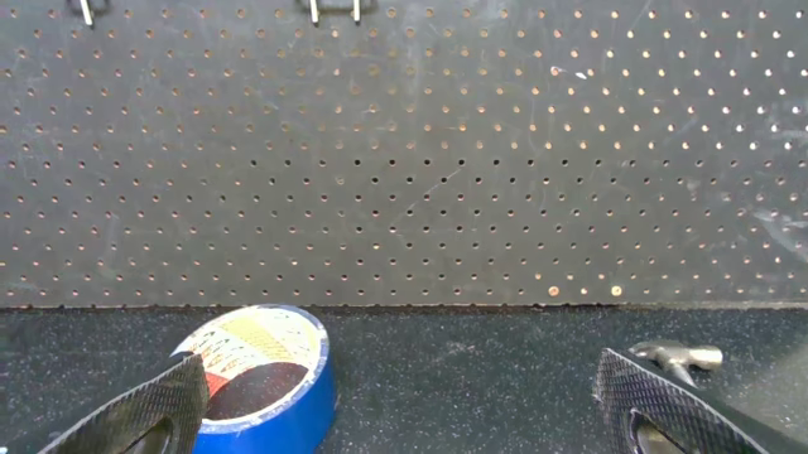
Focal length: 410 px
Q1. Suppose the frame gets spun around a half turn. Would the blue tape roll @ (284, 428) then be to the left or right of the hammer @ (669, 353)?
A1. right

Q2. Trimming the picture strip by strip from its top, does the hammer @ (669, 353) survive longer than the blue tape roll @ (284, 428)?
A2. no

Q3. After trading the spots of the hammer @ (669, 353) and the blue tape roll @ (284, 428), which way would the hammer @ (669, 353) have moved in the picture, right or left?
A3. left

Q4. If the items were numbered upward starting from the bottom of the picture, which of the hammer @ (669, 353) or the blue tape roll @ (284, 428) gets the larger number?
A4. the hammer

